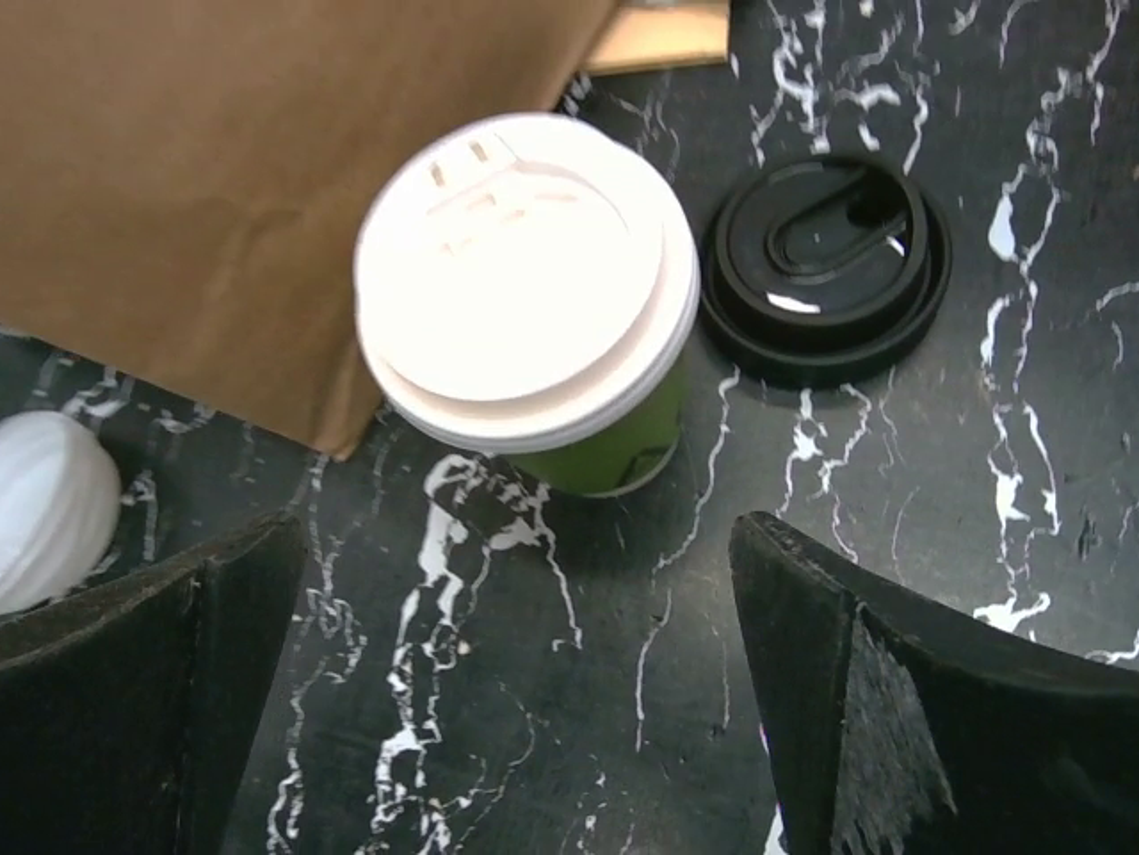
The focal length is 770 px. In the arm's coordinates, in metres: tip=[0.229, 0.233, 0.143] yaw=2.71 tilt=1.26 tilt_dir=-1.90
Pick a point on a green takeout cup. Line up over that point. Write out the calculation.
Green takeout cup: pixel (605, 419)
Spot straight below the gripper: (637, 618)
Offset right in the picture: about 0.012 m, after correcting for the viewing angle (in raw pixels, the point is left of the landing spot)
Offset up in the picture: about 0.033 m
Picture right, in the arm's axes = (cos(yaw), sin(yaw)) = (cos(2.71), sin(2.71)) = (-0.908, 0.418)
Picture up, in the arm's axes = (-sin(yaw), cos(yaw)) = (-0.418, -0.908)
Move = offset right * picture right + offset up * picture up = 0.012 * (-0.908, 0.418) + 0.033 * (-0.418, -0.908) = (-0.025, -0.025) m
Goal = tip + move = (0.229, 0.233) + (-0.025, -0.025) = (0.204, 0.208) m
Length of the move = sqrt((-0.025)^2 + (-0.025)^2) = 0.035 m
Lined up already (within 0.02 m)? 0.035 >= 0.02, so no
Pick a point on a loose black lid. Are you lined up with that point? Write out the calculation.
Loose black lid: pixel (824, 268)
Spot straight below the gripper: (637, 618)
Offset right in the picture: about 0.075 m
Offset up in the picture: about 0.109 m
Picture right, in the arm's axes = (cos(yaw), sin(yaw)) = (cos(2.71), sin(2.71)) = (-0.908, 0.418)
Picture up, in the arm's axes = (-sin(yaw), cos(yaw)) = (-0.418, -0.908)
Move = offset right * picture right + offset up * picture up = 0.075 * (-0.908, 0.418) + 0.109 * (-0.418, -0.908) = (-0.114, -0.068) m
Goal = tip + move = (0.229, 0.233) + (-0.114, -0.068) = (0.115, 0.165) m
Length of the move = sqrt((-0.114)^2 + (-0.068)^2) = 0.133 m
Lined up (within 0.02 m)? 0.133 >= 0.02, so no
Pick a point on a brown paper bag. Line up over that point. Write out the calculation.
Brown paper bag: pixel (187, 179)
Spot straight below the gripper: (637, 618)
Offset right in the picture: about -0.092 m
Offset up in the picture: about 0.101 m
Picture right, in the arm's axes = (cos(yaw), sin(yaw)) = (cos(2.71), sin(2.71)) = (-0.908, 0.418)
Picture up, in the arm's axes = (-sin(yaw), cos(yaw)) = (-0.418, -0.908)
Move = offset right * picture right + offset up * picture up = -0.092 * (-0.908, 0.418) + 0.101 * (-0.418, -0.908) = (0.041, -0.130) m
Goal = tip + move = (0.229, 0.233) + (0.041, -0.130) = (0.270, 0.103) m
Length of the move = sqrt(0.041^2 + (-0.130)^2) = 0.136 m
Lined up already (within 0.02 m)? 0.136 >= 0.02, so no
